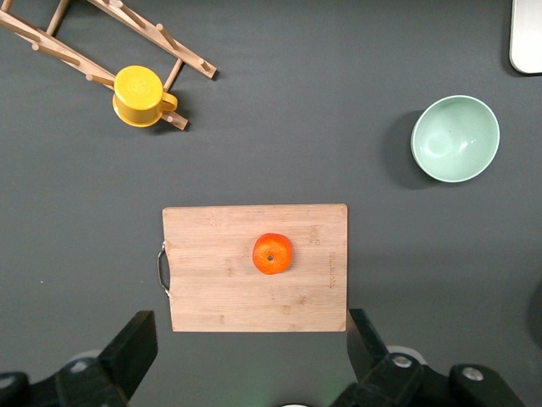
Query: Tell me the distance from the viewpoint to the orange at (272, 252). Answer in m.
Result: 0.53
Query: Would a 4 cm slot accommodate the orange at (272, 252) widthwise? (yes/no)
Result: No.
